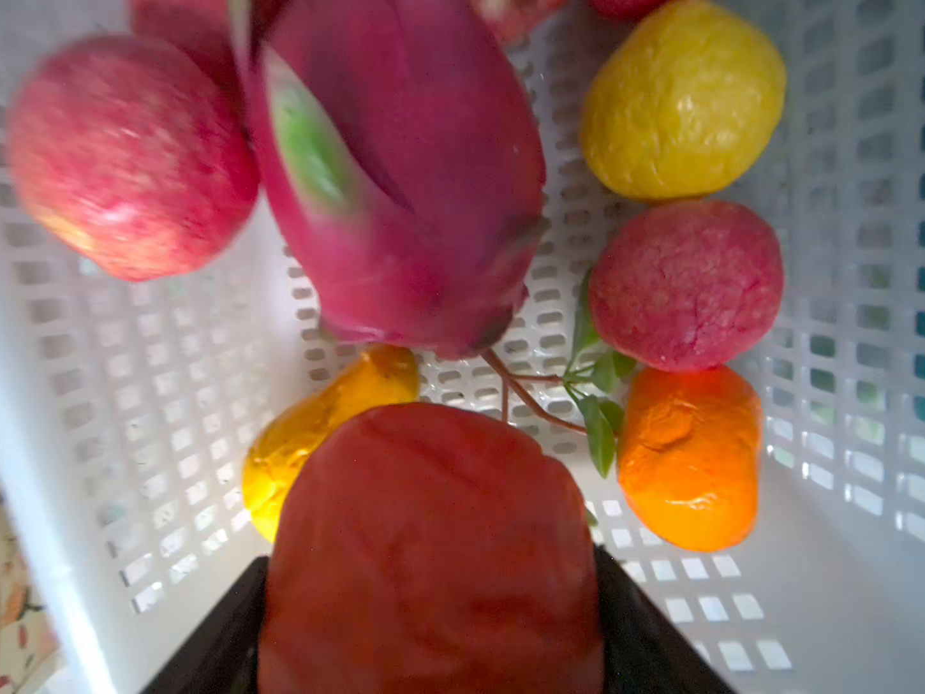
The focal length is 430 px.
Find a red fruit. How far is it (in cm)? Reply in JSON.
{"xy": [131, 158], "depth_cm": 10.2}
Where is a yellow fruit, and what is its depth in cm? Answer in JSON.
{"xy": [684, 105], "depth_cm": 11.7}
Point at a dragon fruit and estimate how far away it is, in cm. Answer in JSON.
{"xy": [395, 126], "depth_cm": 9.7}
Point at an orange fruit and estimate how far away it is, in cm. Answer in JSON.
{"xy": [688, 453], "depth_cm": 13.5}
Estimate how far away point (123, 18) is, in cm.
15.4
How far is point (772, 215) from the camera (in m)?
0.142
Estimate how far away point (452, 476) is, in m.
0.073
